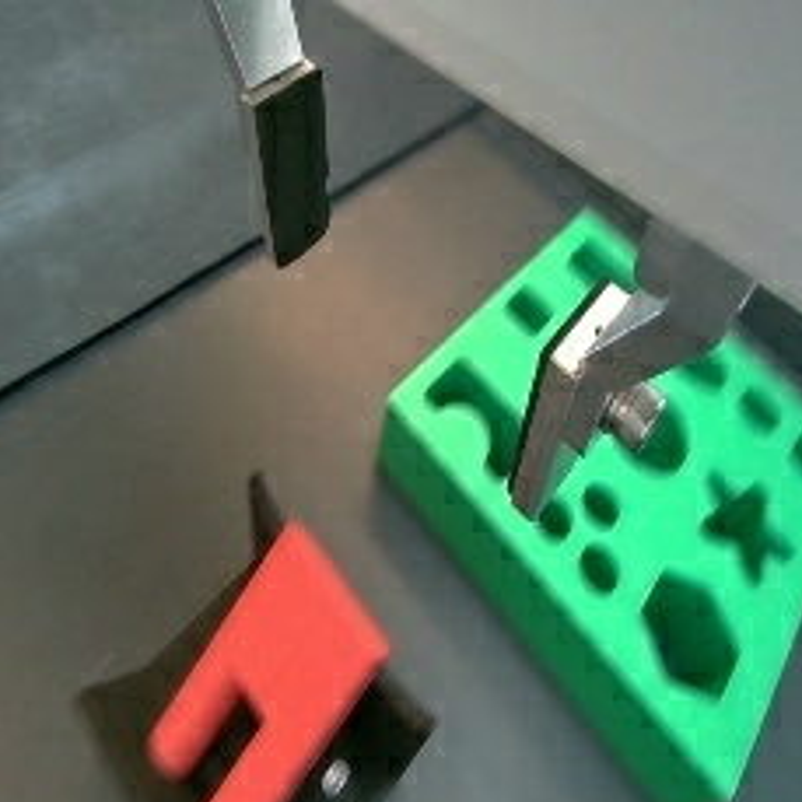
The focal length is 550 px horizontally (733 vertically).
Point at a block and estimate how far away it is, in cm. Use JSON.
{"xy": [667, 590], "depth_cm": 31.2}
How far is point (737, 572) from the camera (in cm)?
30.7
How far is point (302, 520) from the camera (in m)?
0.34
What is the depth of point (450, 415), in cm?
32.6
